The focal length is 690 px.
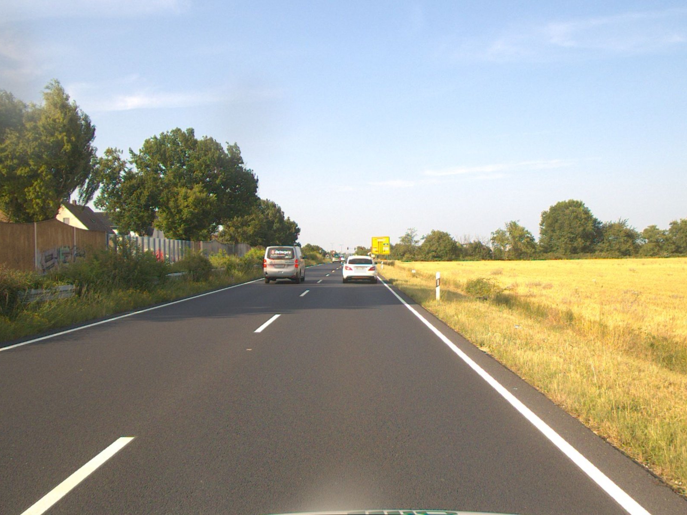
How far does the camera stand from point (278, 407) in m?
7.14

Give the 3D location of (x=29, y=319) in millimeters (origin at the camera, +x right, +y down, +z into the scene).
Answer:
(-6008, 1137, 13492)

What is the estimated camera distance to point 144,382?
8438mm

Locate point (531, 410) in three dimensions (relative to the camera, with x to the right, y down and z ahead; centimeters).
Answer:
(190, 148, 697)

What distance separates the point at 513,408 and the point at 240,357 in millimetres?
4743

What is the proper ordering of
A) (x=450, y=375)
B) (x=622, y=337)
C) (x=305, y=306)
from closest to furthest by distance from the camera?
(x=450, y=375) → (x=622, y=337) → (x=305, y=306)

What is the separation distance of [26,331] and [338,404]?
323 inches

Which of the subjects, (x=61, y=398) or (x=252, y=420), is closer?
(x=252, y=420)

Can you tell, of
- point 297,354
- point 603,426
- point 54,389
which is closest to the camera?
point 603,426

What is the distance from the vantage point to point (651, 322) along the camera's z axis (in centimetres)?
1828

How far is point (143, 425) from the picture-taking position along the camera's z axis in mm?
6318

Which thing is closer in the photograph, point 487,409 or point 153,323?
point 487,409

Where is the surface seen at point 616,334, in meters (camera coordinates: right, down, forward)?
(7.00, 1.89, 17.58)

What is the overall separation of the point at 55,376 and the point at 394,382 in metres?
4.27

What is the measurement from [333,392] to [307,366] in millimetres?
1895

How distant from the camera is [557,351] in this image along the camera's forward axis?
36.1ft

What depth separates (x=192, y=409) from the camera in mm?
7019

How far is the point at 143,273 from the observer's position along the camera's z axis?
22.6 metres

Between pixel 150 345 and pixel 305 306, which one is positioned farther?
pixel 305 306

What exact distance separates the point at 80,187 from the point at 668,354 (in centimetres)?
5313

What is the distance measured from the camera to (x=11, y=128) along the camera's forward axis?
4001 cm

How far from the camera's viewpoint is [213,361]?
1011cm

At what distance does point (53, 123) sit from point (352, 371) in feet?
153
